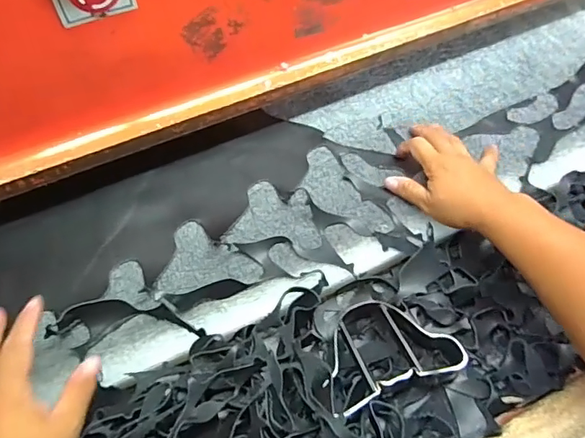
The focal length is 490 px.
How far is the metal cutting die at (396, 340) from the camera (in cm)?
48.0
